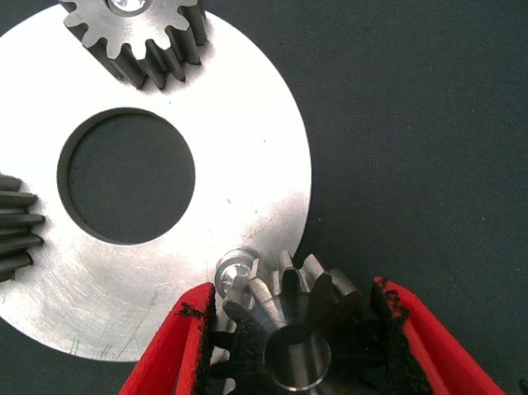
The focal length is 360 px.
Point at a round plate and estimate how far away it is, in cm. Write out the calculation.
Position in the image: (93, 299)
Opposite edges: (24, 183), (310, 183)
Size in pixels = 310 − 24 = 286 px
Real size ≈ 10.6 cm
Distance = focal length × real size ÷ size in pixels = 360 × 10.6 ÷ 286 = 13.3 cm
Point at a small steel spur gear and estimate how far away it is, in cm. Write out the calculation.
Position in the image: (303, 345)
Opposite edges: (213, 338), (376, 341)
Size in pixels = √((376 − 213)² + (341 − 338)²) = 163 px
Real size ≈ 3.8 cm
Distance = focal length × real size ÷ size in pixels = 360 × 3.8 ÷ 163 = 8.4 cm
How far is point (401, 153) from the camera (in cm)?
14.6
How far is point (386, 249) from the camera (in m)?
0.145
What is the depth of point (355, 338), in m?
0.082
